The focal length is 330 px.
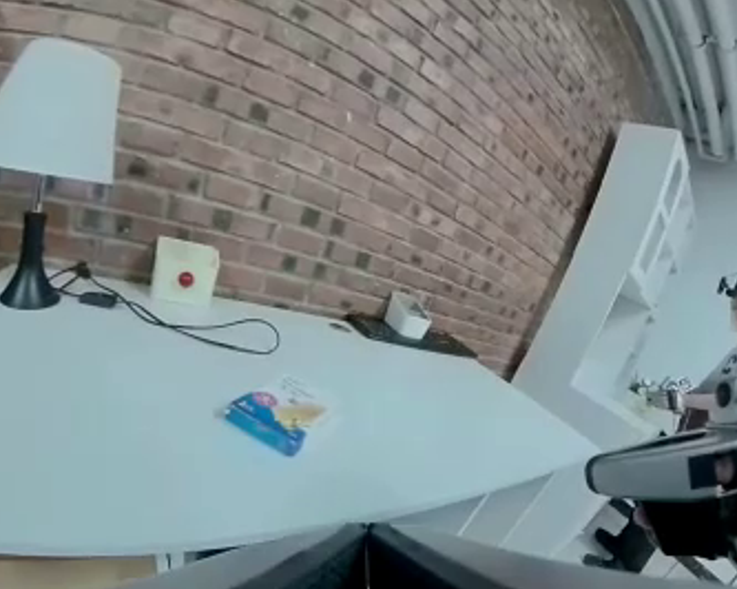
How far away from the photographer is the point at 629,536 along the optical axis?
1.175m

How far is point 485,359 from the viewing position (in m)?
1.379

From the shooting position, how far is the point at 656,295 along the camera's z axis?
1.577 metres

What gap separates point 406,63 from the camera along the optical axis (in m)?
0.789

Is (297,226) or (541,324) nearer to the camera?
(297,226)

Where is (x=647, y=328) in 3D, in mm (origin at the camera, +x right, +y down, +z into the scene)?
(1641, 135, 1655)

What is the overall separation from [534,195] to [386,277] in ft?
2.275

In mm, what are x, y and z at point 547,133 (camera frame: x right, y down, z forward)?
(643, -604, 1129)

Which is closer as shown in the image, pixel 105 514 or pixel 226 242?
pixel 105 514

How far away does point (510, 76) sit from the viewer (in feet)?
3.156

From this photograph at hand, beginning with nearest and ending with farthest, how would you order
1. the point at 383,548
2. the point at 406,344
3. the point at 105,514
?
the point at 383,548, the point at 105,514, the point at 406,344

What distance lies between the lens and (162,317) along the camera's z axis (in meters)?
0.509

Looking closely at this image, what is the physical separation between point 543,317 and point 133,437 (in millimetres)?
1655

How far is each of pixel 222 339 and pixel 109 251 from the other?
1.107ft

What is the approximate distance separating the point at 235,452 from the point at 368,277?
2.291 feet

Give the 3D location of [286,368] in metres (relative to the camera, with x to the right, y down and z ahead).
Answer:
(-0.128, 0.113, 0.503)

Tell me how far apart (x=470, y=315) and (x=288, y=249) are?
734 millimetres

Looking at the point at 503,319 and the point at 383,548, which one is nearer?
the point at 383,548

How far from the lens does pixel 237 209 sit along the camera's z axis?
707 millimetres

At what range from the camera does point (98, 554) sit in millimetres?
135

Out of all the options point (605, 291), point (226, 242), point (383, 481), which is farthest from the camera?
point (605, 291)

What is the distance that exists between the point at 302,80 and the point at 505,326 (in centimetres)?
116.4

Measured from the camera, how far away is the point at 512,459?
468mm
